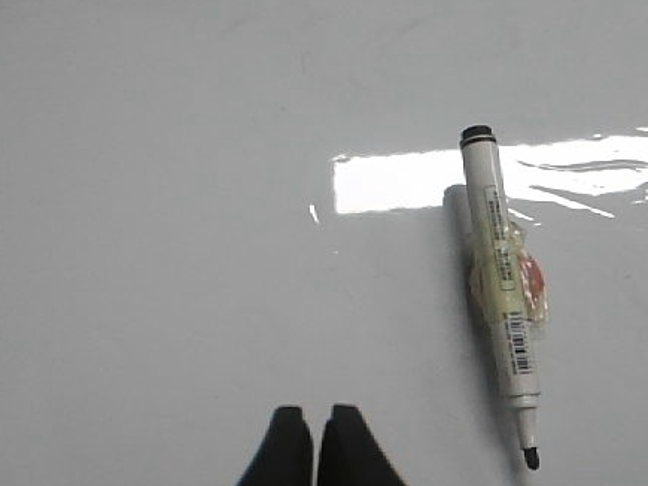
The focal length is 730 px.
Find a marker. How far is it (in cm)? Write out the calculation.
Location: (495, 276)
Endpoints: (468, 128), (531, 468)
Apparent span = sqrt((531 - 468)**2 + (468 - 128)**2) = 346 px
Real span ~ 13.4 cm
Distance from the camera = focal length * real span / apparent span = 730 * 13.4 / 346 = 28.3 cm
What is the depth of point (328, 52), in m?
0.35
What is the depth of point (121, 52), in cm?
34.7
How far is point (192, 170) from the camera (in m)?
0.33
